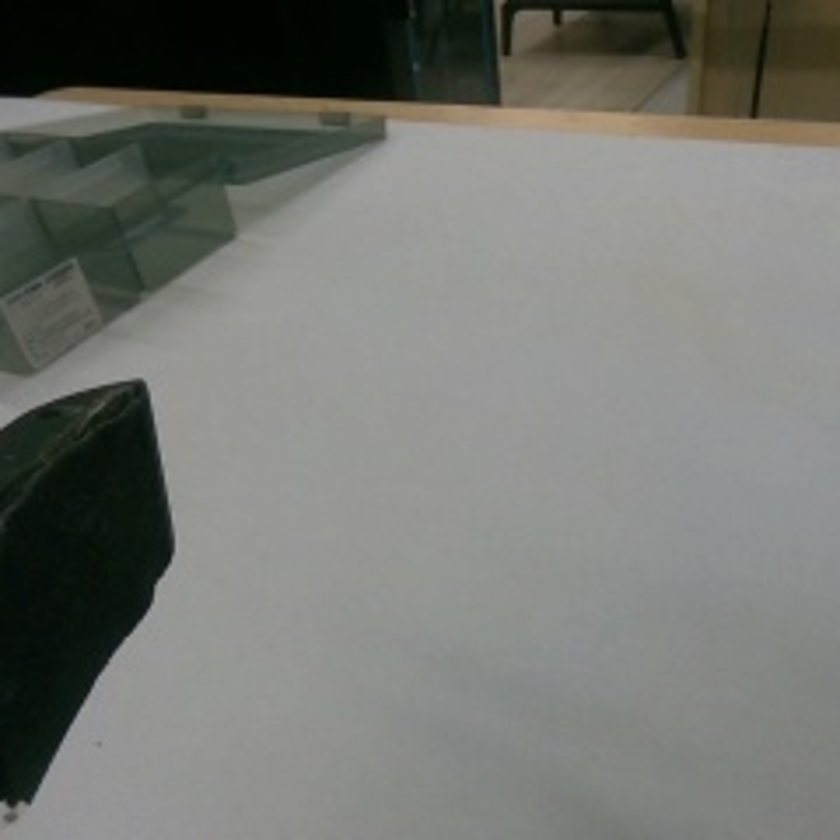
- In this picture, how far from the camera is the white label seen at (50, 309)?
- approx. 28.3 cm
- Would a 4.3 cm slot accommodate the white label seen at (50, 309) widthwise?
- yep
